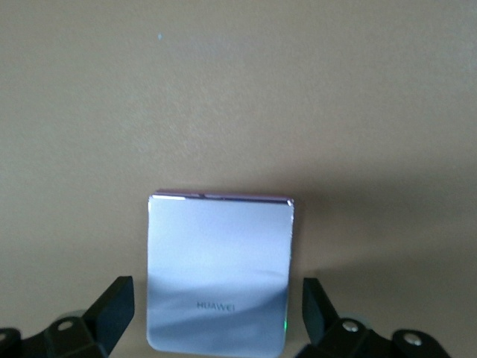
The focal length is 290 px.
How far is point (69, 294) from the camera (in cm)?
17.4
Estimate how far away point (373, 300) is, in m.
0.156
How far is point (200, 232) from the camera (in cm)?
14.7
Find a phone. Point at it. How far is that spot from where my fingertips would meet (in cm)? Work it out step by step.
Where the fingertips would meet: pixel (221, 285), depth ≈ 16.4 cm
Phone: pixel (219, 247), depth ≈ 14.7 cm
Ahead = object depth - fingertip depth = 14.7 - 16.4 = -1.7 cm
Right of the fingertips ≈ 0.0 cm
Down from the fingertips ≈ -2.5 cm
Total distance = √(ahead² + right² + down²) = √((-1.7)² + 0.0² + (-2.5)²) = 3.0 cm
